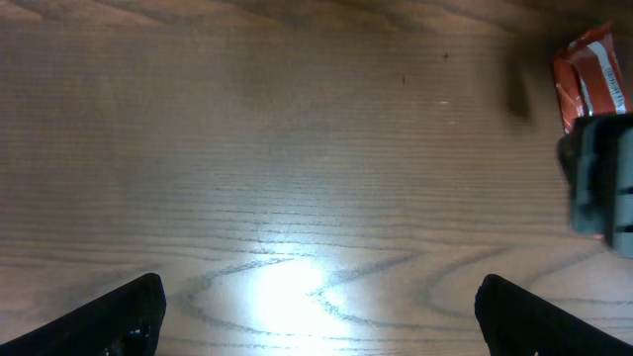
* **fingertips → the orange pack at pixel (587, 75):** 27.0 cm
